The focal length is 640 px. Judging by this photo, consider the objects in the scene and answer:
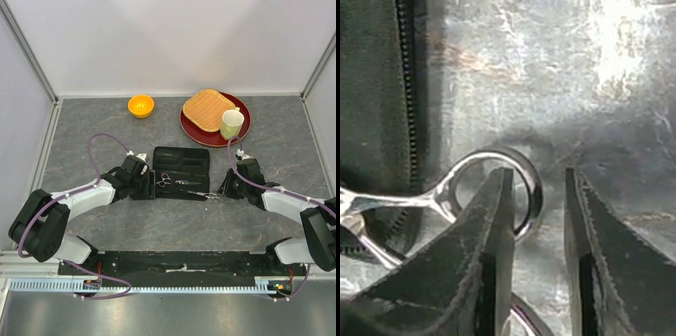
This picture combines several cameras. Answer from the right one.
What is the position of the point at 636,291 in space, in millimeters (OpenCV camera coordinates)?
(16, 16, 81)

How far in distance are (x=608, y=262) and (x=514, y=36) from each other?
0.072m

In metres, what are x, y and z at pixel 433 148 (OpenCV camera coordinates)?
(-0.020, -0.005, 0.172)

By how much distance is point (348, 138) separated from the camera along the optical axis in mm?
179

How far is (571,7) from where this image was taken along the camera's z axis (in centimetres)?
13.8

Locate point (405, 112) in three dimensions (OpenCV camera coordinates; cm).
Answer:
(-2.6, -1.4, 16.6)

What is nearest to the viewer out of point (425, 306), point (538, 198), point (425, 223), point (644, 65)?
point (425, 306)

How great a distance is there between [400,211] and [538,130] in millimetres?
51

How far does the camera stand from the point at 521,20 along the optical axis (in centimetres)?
14.5

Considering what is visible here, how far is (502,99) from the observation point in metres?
0.156

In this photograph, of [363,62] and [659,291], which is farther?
[363,62]

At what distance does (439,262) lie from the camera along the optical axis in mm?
95

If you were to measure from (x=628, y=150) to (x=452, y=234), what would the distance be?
0.053m

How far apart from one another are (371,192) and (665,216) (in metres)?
0.083

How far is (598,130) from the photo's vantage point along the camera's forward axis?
145mm

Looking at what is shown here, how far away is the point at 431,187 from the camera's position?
176mm

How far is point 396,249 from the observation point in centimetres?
18.9

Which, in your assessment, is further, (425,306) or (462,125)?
(462,125)

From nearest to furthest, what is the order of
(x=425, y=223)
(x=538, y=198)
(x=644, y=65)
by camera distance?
(x=644, y=65) < (x=538, y=198) < (x=425, y=223)

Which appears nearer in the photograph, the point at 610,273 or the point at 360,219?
the point at 610,273

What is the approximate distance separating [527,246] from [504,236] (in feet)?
0.170

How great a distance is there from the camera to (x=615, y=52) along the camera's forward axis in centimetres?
13.6

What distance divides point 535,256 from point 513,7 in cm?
6.5
